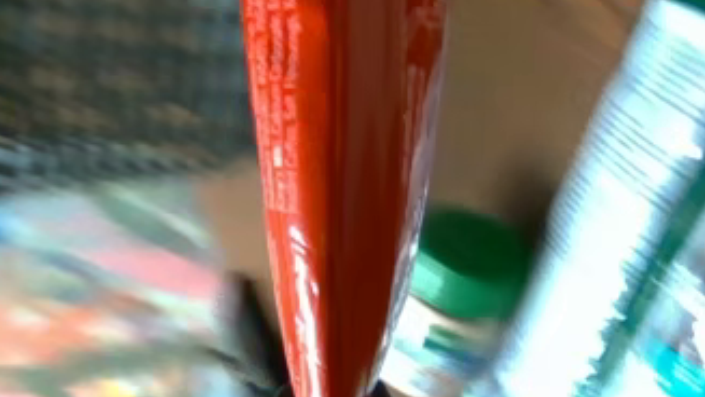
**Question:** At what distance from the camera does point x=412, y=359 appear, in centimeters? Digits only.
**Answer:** 35.3

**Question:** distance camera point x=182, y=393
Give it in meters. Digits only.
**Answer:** 1.360

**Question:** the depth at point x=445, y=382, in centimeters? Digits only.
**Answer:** 35.8

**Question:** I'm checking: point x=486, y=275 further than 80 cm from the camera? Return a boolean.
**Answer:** false

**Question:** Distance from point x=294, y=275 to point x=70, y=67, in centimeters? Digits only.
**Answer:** 49.7

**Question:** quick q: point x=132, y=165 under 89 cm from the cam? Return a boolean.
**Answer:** true

